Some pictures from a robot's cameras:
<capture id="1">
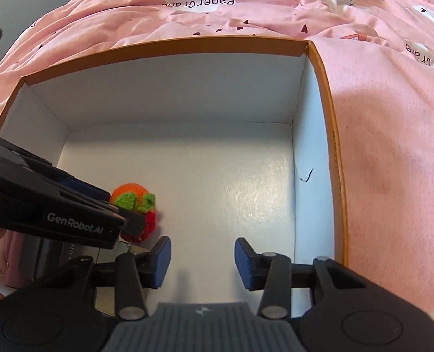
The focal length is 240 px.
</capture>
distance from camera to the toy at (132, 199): 191 millimeters
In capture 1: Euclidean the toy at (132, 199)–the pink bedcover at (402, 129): 229 millimeters
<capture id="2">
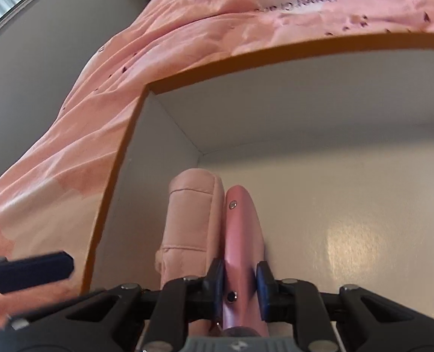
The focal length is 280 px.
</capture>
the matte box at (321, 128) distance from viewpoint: 270 millimeters
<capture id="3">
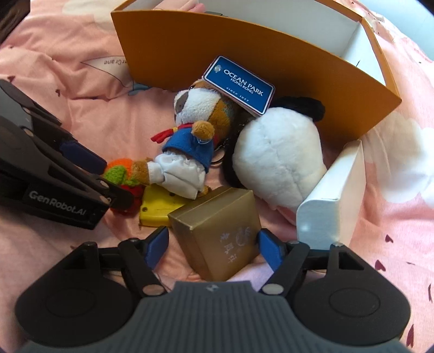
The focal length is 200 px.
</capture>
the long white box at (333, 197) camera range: 101 millimeters
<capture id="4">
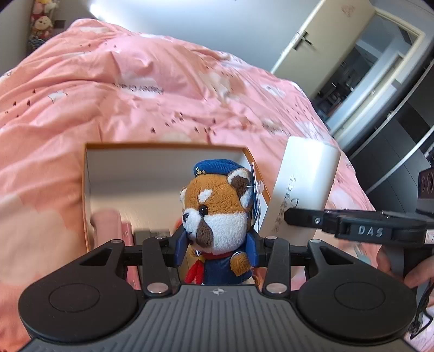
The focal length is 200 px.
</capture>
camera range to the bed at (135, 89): 571 millimeters
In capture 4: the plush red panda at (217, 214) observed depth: 123 millimeters
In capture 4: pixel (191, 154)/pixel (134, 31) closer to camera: Pixel (191, 154)
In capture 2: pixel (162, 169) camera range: 263 millimeters
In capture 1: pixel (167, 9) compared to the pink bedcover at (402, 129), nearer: The pink bedcover at (402, 129)
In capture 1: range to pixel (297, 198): 219 millimeters
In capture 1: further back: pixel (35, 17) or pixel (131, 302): Pixel (35, 17)
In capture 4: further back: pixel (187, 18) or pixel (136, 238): Pixel (187, 18)
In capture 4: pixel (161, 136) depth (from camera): 414 millimeters
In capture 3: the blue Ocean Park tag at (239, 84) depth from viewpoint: 156 millimeters
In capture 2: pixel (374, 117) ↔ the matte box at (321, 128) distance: 56 millimeters
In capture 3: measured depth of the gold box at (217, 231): 123 millimeters
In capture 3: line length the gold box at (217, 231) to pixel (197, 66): 162 millimeters
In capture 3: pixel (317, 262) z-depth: 79 millimeters
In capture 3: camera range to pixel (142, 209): 173 millimeters
